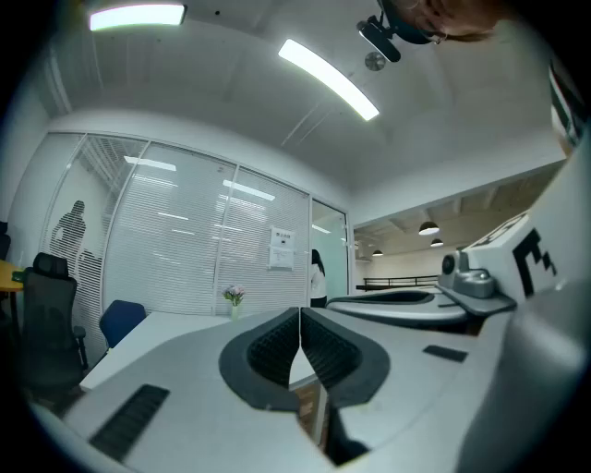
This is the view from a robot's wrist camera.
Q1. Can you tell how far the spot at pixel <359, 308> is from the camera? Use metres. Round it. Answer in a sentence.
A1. The distance between the lens and the spot at pixel <359, 308> is 0.09 m.

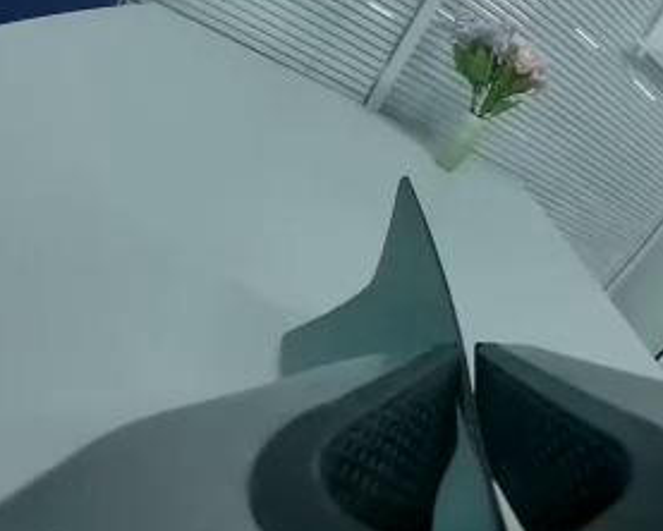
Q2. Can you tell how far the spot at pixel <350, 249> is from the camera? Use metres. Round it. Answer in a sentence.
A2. The distance between the lens and the spot at pixel <350, 249> is 0.36 m.

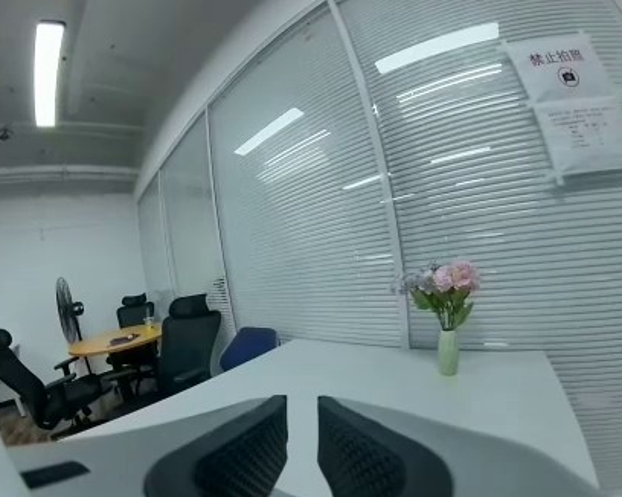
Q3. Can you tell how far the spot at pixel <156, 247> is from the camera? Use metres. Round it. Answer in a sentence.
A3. The distance between the lens and the spot at pixel <156, 247> is 2.37 m.

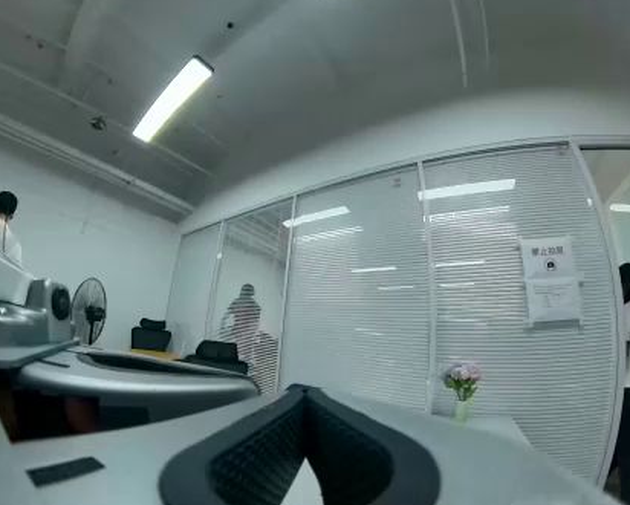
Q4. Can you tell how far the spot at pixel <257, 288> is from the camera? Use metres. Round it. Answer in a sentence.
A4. The distance between the lens and the spot at pixel <257, 288> is 2.03 m.

